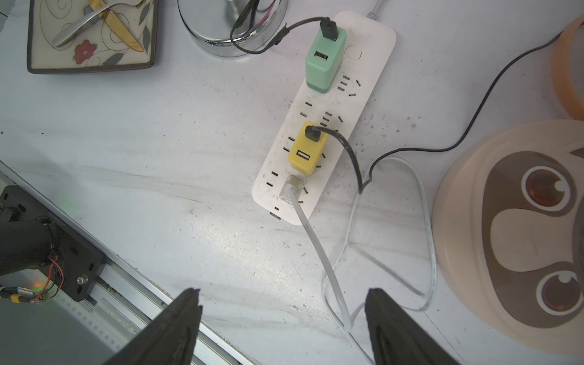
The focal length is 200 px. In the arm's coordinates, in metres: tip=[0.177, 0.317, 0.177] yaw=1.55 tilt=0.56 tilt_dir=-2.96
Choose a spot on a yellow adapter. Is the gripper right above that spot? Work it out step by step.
Yellow adapter: pixel (307, 150)
Spot straight below the gripper: (304, 237)
Offset right in the image ≈ 0.006 m
Offset up in the image ≈ 0.087 m
Image right, in the arm's axes = (cos(yaw), sin(yaw)) = (cos(1.55), sin(1.55)) = (0.021, 1.000)
Image up, in the arm's axes = (-sin(yaw), cos(yaw)) = (-1.000, 0.021)
Move = offset right × image right + offset up × image up = 0.006 × (0.021, 1.000) + 0.087 × (-1.000, 0.021) = (-0.087, 0.008) m
Target = tip + move = (0.177, 0.317) + (-0.087, 0.008) = (0.090, 0.325) m
Length of the move = √((-0.087)² + 0.008²) = 0.087 m
Lined up (within 0.02 m)? 0.087 ≥ 0.02, so no
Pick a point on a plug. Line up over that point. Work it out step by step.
Plug: pixel (327, 50)
Spot straight below the gripper: (304, 237)
Offset right in the image ≈ 0.025 m
Offset up in the image ≈ 0.178 m
Image right, in the arm's axes = (cos(yaw), sin(yaw)) = (cos(1.55), sin(1.55)) = (0.021, 1.000)
Image up, in the arm's axes = (-sin(yaw), cos(yaw)) = (-1.000, 0.021)
Move = offset right × image right + offset up × image up = 0.025 × (0.021, 1.000) + 0.178 × (-1.000, 0.021) = (-0.177, 0.029) m
Target = tip + move = (0.177, 0.317) + (-0.177, 0.029) = (0.000, 0.346) m
Length of the move = √((-0.177)² + 0.029²) = 0.179 m
Already lined up (within 0.02 m)? 0.179 ≥ 0.02, so no
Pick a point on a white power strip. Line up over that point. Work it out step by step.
White power strip: pixel (333, 109)
Spot straight below the gripper: (304, 237)
Offset right in the image ≈ 0.035 m
Offset up in the image ≈ 0.142 m
Image right, in the arm's axes = (cos(yaw), sin(yaw)) = (cos(1.55), sin(1.55)) = (0.021, 1.000)
Image up, in the arm's axes = (-sin(yaw), cos(yaw)) = (-1.000, 0.021)
Move = offset right × image right + offset up × image up = 0.035 × (0.021, 1.000) + 0.142 × (-1.000, 0.021) = (-0.141, 0.038) m
Target = tip + move = (0.177, 0.317) + (-0.141, 0.038) = (0.036, 0.355) m
Length of the move = √((-0.141)² + 0.038²) = 0.146 m
Already lined up (within 0.02 m)? 0.146 ≥ 0.02, so no
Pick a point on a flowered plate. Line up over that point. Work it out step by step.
Flowered plate: pixel (96, 52)
Spot straight below the gripper: (304, 237)
Offset right in the image ≈ -0.313 m
Offset up in the image ≈ 0.249 m
Image right, in the arm's axes = (cos(yaw), sin(yaw)) = (cos(1.55), sin(1.55)) = (0.021, 1.000)
Image up, in the arm's axes = (-sin(yaw), cos(yaw)) = (-1.000, 0.021)
Move = offset right × image right + offset up × image up = -0.313 × (0.021, 1.000) + 0.249 × (-1.000, 0.021) = (-0.256, -0.308) m
Target = tip + move = (0.177, 0.317) + (-0.256, -0.308) = (-0.079, 0.009) m
Length of the move = √((-0.256)² + (-0.308)²) = 0.400 m
Already lined up (within 0.02 m)? 0.400 ≥ 0.02, so no
